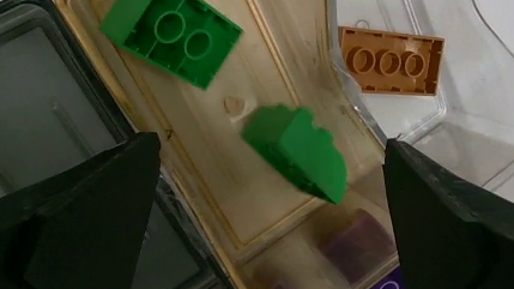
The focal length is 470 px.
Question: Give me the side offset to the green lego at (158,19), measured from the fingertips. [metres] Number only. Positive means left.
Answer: 0.041

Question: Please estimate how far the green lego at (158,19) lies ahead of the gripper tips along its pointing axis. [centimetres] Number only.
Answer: 4.8

